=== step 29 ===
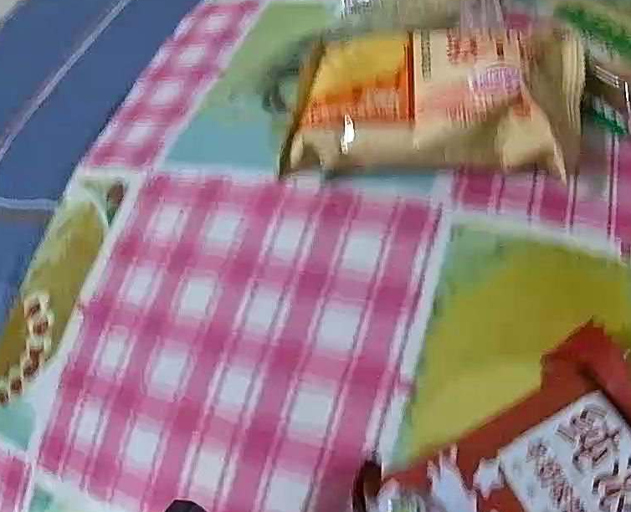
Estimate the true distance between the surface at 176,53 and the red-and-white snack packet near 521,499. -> 257 mm.
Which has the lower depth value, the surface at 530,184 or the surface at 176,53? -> The surface at 530,184.
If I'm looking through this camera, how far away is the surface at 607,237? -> 147 mm.
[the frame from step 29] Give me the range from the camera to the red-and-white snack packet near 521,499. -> 96 mm.
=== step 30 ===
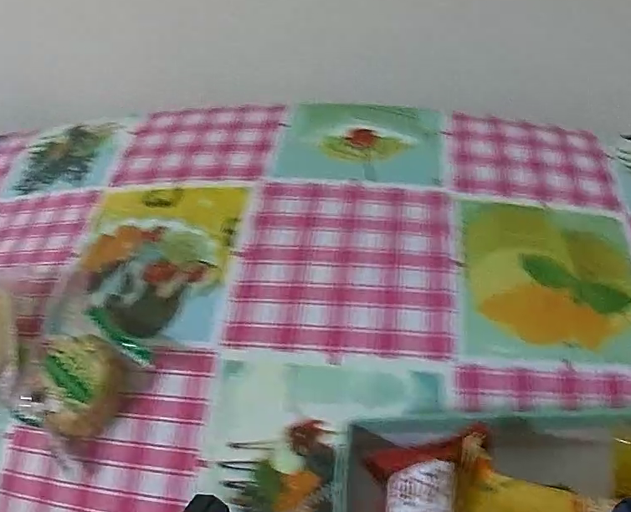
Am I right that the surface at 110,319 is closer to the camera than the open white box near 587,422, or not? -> Nope.
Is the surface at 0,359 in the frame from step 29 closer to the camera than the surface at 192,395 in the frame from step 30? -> Yep.
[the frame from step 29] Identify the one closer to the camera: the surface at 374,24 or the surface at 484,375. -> The surface at 484,375.
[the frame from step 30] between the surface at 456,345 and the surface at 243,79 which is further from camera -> The surface at 243,79.
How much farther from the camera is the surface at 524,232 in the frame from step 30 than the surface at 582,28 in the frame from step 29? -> 124 mm.
